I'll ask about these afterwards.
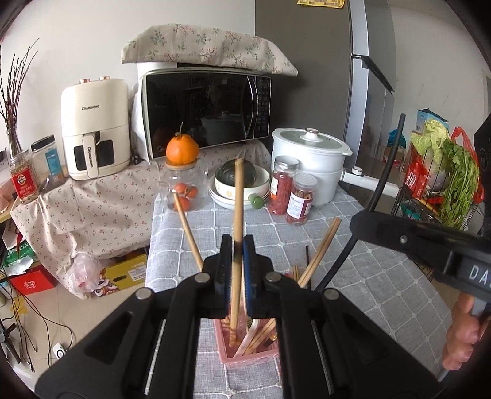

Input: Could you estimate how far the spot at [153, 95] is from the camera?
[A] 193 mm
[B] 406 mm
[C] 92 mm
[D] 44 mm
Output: [B] 406 mm
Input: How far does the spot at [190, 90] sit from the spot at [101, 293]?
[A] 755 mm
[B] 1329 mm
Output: [A] 755 mm
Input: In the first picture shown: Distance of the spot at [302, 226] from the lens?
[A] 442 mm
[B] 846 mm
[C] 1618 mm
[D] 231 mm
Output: [A] 442 mm
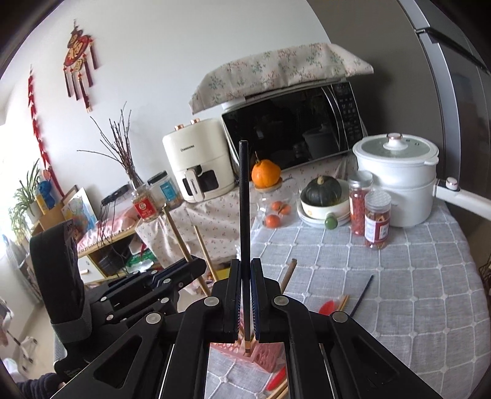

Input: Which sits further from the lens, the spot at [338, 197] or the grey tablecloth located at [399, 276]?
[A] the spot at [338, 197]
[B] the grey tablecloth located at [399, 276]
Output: [A] the spot at [338, 197]
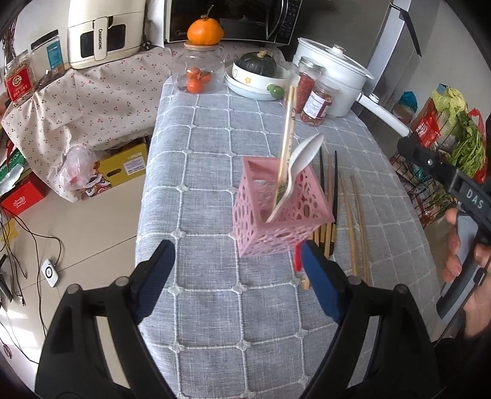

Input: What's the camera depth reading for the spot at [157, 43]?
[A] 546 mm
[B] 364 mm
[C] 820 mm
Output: [B] 364 mm
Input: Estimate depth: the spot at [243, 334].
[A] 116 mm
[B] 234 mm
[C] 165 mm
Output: [C] 165 mm
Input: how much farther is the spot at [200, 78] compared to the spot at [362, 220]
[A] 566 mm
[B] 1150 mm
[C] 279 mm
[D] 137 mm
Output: [D] 137 mm
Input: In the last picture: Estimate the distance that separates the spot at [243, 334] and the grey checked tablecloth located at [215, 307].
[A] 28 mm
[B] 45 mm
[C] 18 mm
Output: [B] 45 mm
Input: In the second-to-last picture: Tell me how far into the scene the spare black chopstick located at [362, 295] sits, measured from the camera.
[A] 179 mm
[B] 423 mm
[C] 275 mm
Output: [C] 275 mm
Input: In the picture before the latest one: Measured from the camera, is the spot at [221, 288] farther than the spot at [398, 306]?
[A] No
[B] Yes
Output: [A] No
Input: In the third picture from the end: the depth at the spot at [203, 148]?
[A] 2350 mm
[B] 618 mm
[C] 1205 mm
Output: [B] 618 mm
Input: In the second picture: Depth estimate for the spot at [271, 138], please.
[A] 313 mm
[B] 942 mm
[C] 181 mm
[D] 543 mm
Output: [D] 543 mm
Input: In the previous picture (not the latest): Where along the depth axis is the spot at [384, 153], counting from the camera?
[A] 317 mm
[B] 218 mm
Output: [A] 317 mm
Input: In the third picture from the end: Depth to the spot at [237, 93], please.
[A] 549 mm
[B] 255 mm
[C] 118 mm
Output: [A] 549 mm
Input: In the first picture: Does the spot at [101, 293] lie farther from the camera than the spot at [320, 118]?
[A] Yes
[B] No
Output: [B] No
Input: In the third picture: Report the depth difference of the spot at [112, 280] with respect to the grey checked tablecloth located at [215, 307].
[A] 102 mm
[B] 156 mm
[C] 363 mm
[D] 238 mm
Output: [D] 238 mm
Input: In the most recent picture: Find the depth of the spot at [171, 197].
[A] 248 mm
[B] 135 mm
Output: [A] 248 mm
